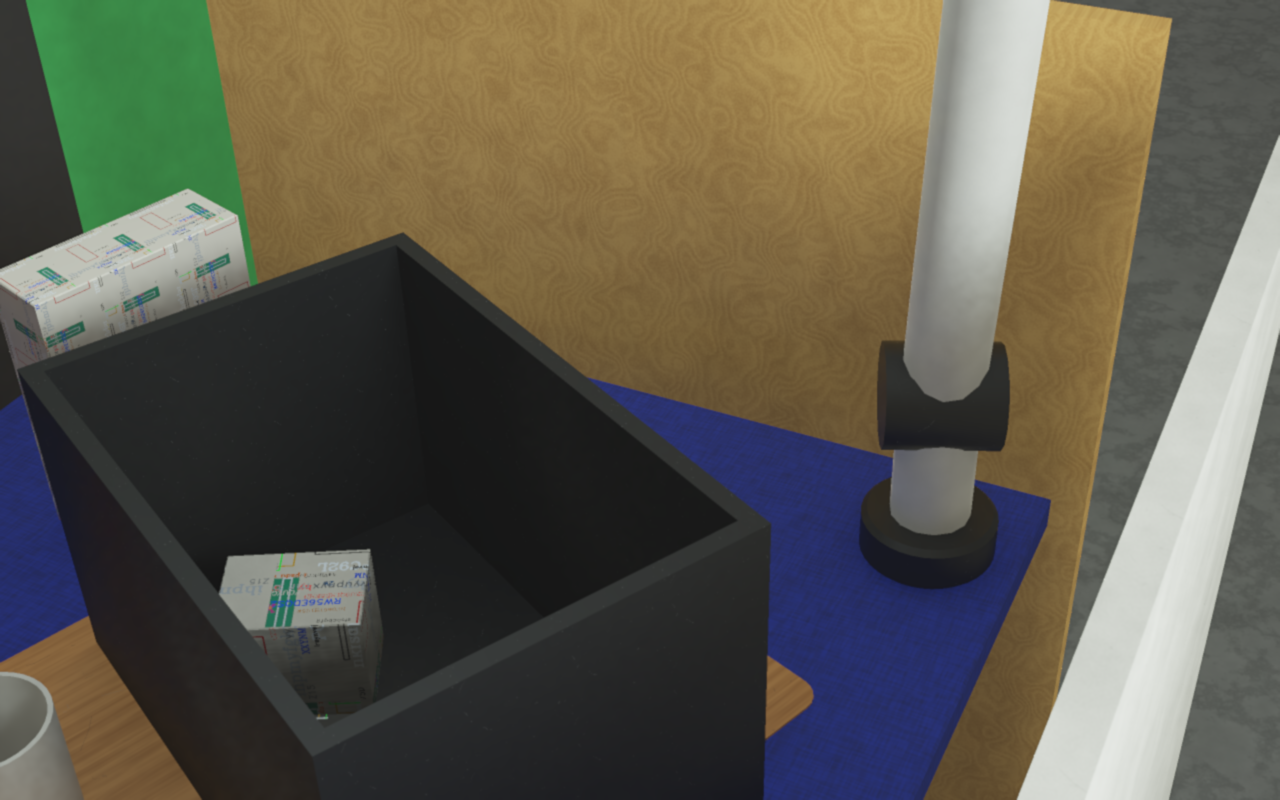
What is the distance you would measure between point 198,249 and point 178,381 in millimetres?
138

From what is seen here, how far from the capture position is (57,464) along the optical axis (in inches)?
38.91

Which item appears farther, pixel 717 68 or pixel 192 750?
pixel 717 68

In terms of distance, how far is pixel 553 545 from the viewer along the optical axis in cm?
106.0

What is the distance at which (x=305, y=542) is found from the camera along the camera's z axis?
116.5cm

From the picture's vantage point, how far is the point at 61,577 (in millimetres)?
1169

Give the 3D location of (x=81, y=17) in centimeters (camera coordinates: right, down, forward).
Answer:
(-68.8, -47.1, 206.2)

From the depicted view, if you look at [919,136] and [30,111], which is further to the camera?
[30,111]

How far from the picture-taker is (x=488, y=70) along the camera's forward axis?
4.468 feet

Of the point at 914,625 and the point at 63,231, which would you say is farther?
the point at 63,231

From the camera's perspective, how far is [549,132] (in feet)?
4.49

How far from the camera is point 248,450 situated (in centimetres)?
109.9

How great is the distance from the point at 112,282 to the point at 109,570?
8.73 inches

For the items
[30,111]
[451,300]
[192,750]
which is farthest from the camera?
[30,111]

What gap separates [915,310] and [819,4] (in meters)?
0.29

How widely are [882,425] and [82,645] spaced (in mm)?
548

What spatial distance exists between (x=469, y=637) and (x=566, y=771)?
0.27 meters

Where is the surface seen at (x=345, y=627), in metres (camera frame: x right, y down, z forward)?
(-0.177, 0.137, 1.006)

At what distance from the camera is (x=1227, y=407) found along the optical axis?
0.75 m

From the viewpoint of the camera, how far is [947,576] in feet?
3.69

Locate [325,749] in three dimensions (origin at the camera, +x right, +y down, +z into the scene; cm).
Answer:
(-13.8, 15.3, 73.4)

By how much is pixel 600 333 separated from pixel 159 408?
500 millimetres

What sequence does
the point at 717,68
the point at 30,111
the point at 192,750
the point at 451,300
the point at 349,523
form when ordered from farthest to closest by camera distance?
the point at 30,111 > the point at 717,68 > the point at 349,523 > the point at 451,300 > the point at 192,750
